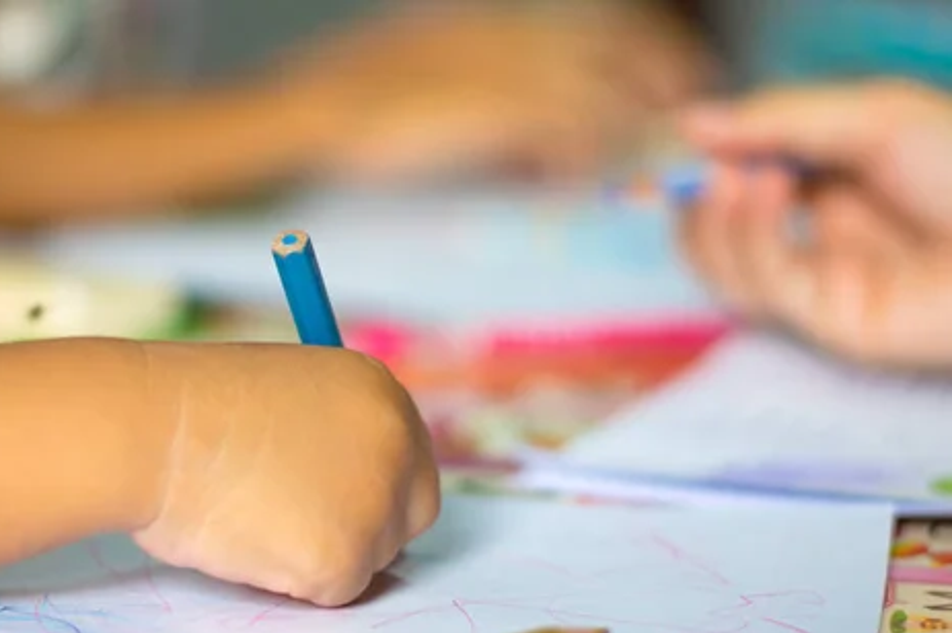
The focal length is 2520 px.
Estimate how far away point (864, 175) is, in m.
0.786
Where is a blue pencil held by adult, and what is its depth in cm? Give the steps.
Position in the image: (685, 183)
Edge pixels: (609, 194), (811, 169)
Apparent size = √((811 - 609)² + (194 - 169)²) = 204 px
Real size ≈ 6.5 cm
Distance from the camera = focal length · real size / apparent size = 2520 · 6.5 / 204 = 80.3 cm
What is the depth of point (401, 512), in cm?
54.7
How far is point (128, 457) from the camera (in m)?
0.525
